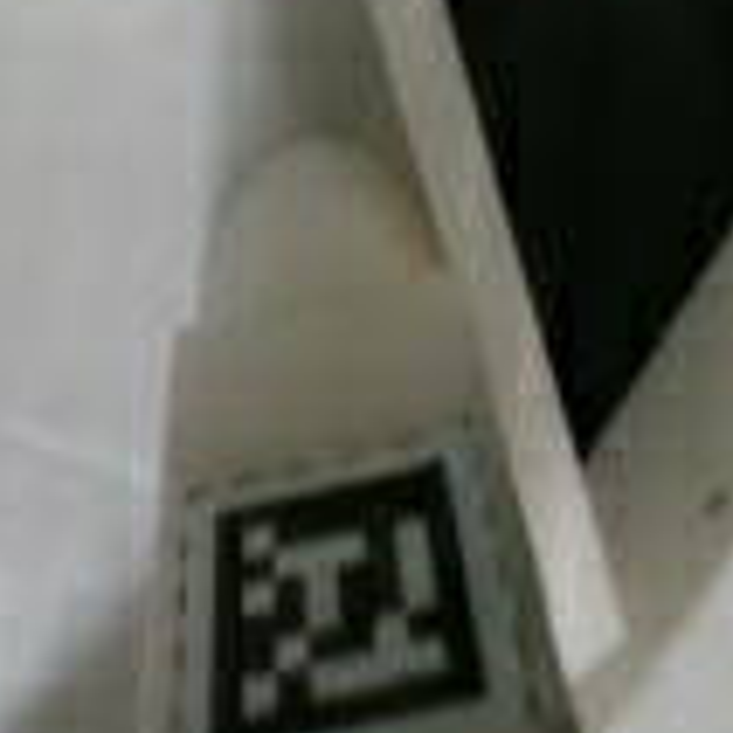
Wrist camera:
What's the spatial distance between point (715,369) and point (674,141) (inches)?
0.7 inches.

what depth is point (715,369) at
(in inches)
5.5 inches.

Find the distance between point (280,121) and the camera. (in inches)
5.4 inches.

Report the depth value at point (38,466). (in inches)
5.7 inches.

